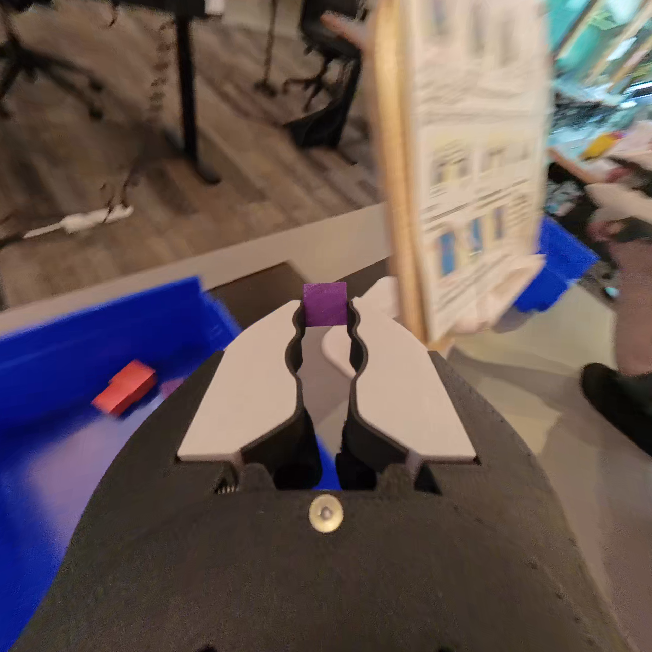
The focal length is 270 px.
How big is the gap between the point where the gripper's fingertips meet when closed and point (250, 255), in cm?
34.1

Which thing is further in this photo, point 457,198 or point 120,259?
point 120,259

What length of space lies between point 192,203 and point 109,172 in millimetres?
437

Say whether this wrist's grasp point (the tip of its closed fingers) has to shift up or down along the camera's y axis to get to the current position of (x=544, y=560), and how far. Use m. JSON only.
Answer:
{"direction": "down", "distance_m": 0.050}

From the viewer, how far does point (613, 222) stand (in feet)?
1.109

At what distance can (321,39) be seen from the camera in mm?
2344

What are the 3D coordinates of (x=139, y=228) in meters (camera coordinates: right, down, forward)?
(-0.893, -0.466, 1.312)

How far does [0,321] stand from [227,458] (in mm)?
391

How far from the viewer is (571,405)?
0.477m

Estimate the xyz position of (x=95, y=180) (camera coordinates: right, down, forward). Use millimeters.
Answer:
(-1172, -741, 1389)

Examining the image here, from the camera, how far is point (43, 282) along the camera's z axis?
40.77 inches

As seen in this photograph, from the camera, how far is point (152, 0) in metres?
0.941

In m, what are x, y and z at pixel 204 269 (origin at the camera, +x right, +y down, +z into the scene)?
(-0.178, -0.082, 0.401)

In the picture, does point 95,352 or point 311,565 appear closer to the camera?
point 311,565

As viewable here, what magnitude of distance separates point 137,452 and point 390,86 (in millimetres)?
192

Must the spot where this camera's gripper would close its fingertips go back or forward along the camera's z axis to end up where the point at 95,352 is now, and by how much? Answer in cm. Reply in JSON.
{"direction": "forward", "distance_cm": 10.7}

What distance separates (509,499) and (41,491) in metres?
0.337

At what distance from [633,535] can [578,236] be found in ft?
6.803

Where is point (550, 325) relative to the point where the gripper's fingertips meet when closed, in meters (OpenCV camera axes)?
(0.490, 0.009, 0.454)

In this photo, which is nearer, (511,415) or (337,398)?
(337,398)

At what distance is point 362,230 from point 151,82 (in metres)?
2.623

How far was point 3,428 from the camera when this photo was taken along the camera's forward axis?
0.240 meters

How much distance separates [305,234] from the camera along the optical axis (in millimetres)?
514

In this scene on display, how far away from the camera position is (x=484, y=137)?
0.223 metres

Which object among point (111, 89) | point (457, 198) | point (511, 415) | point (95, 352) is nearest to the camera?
point (457, 198)

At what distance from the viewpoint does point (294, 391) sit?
78 millimetres

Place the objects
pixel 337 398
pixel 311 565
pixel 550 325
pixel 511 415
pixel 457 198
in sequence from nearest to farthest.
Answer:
pixel 311 565 < pixel 457 198 < pixel 337 398 < pixel 511 415 < pixel 550 325
